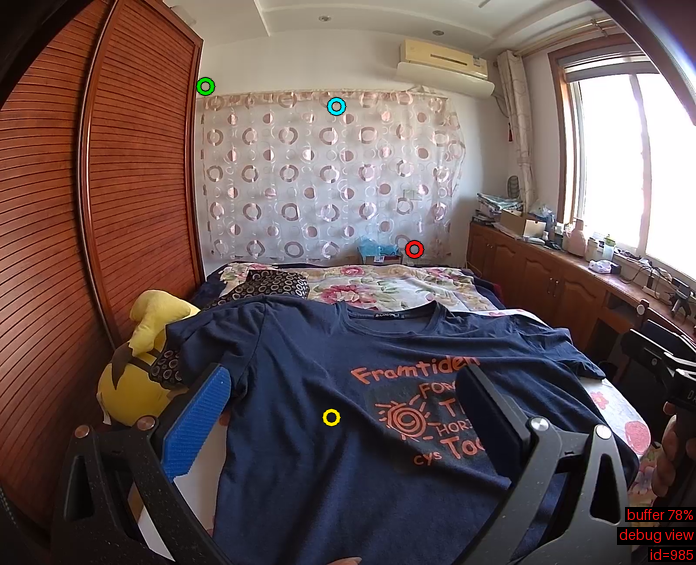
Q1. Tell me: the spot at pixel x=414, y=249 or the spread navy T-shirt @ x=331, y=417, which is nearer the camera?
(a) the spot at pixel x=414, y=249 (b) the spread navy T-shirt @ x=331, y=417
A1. b

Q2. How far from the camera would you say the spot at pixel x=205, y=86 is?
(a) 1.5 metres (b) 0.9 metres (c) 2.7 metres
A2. a

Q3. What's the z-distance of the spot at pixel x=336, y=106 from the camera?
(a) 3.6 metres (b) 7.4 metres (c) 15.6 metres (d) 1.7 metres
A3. d

